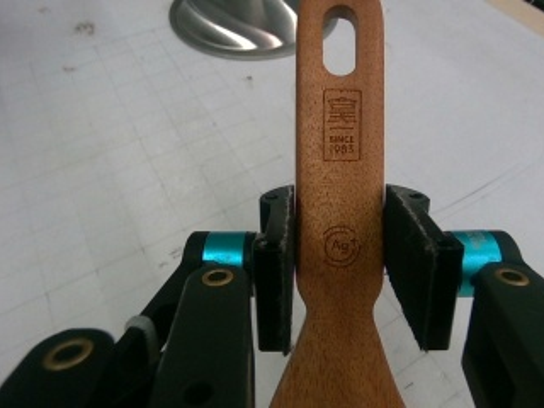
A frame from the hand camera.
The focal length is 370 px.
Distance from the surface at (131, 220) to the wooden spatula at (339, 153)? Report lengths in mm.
146 mm
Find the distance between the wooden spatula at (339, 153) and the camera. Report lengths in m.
0.094 m
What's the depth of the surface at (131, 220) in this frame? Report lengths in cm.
20.5 cm
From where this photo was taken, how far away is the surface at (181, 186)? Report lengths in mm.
216 mm
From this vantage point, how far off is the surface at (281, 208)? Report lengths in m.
0.089 m
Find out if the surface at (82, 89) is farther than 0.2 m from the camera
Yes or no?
yes
